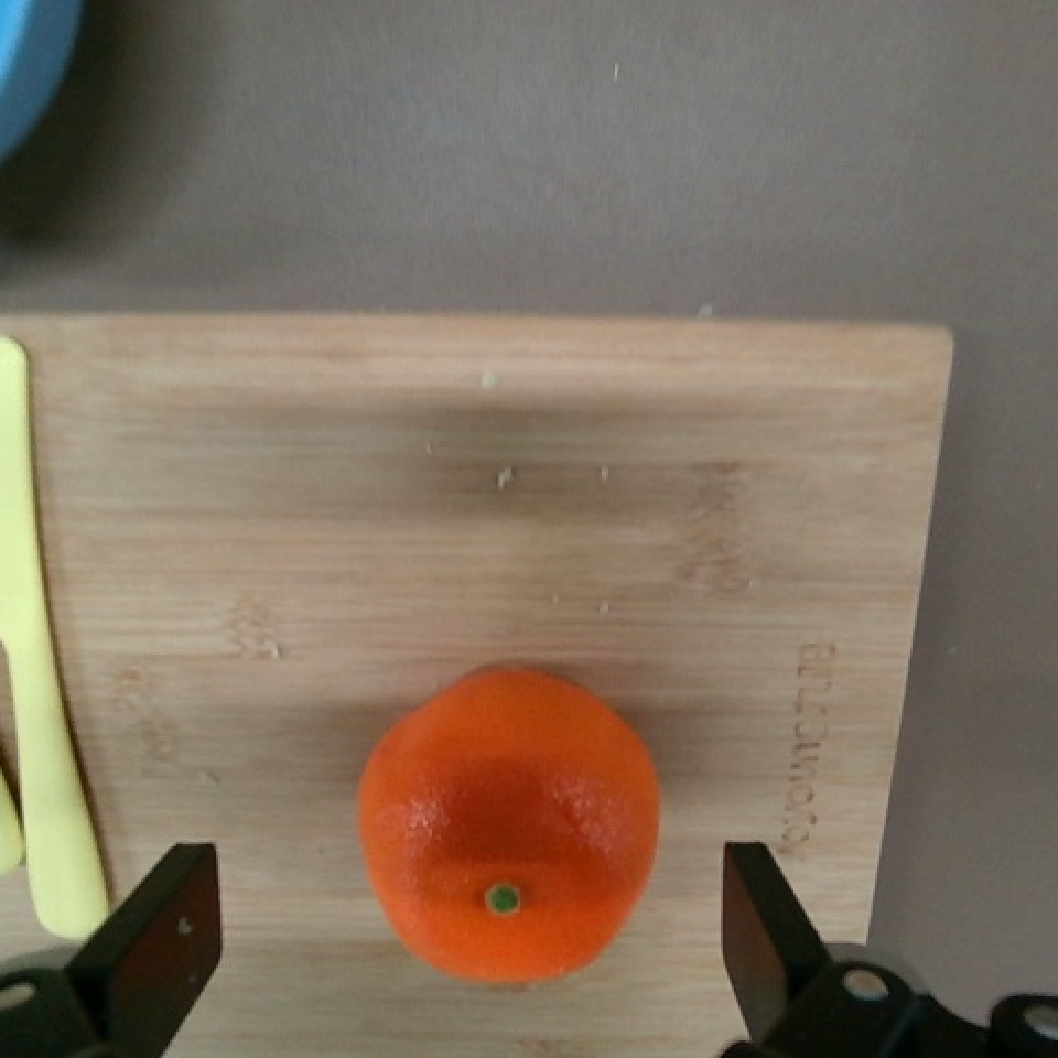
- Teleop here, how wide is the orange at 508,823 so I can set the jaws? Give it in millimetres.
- 73 millimetres
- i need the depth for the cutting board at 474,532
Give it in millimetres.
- 224 millimetres
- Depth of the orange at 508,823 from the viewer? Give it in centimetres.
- 18.9 centimetres
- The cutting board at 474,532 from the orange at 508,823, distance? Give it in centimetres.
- 7.4 centimetres
